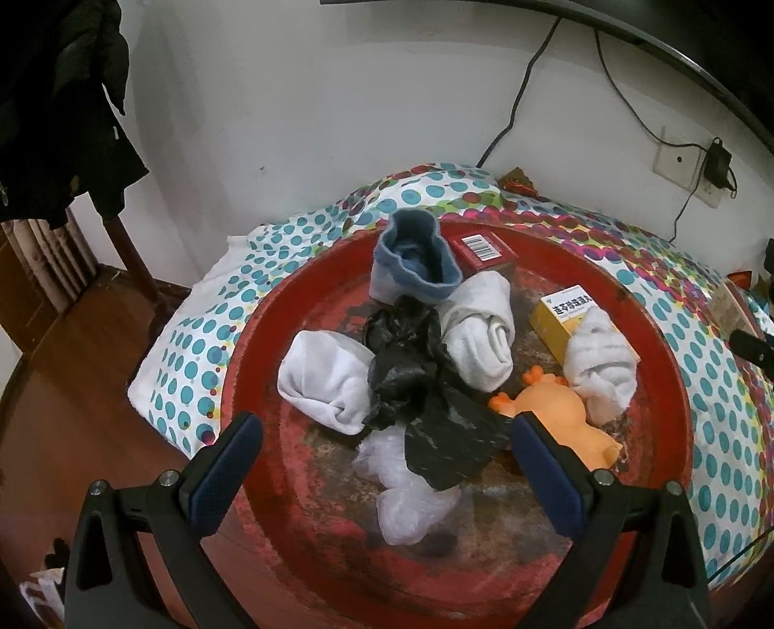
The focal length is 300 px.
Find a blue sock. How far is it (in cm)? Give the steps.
Pixel: (416, 261)
Opposite edges: (415, 299), (418, 209)
Apparent size = √((418 - 415)² + (299 - 209)²) = 90 px
True size ≈ 5.5 cm
Distance from the camera = focal length × true size / apparent size = 300 × 5.5 / 90 = 18.3 cm
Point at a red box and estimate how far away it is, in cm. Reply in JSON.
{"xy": [483, 249], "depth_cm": 22.3}
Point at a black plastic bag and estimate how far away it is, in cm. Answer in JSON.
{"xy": [425, 396], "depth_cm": 13.9}
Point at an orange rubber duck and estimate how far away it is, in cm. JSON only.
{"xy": [561, 416], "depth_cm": 13.4}
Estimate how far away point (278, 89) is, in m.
0.398
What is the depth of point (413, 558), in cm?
12.5
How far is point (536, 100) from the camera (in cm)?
29.9
